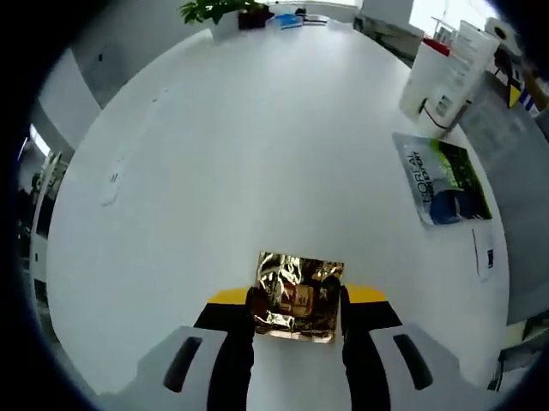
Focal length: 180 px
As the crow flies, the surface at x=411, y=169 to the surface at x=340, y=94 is 143 mm.
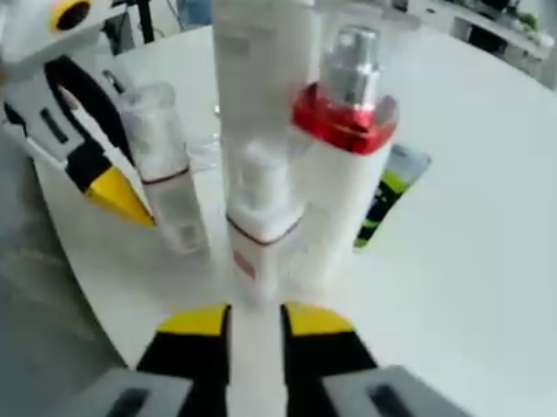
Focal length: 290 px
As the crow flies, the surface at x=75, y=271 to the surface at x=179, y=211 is 112 mm.
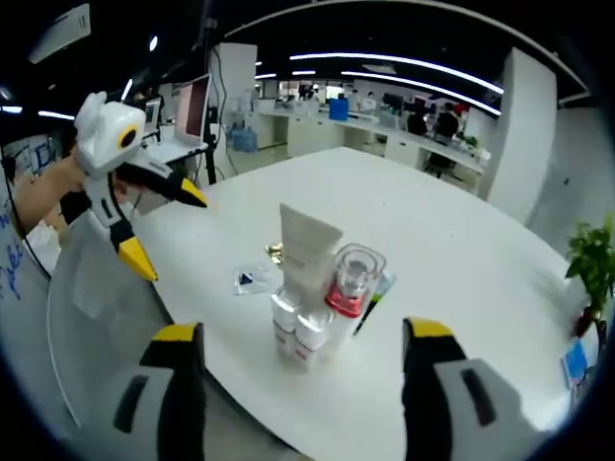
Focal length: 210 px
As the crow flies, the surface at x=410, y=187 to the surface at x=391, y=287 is 557 mm.
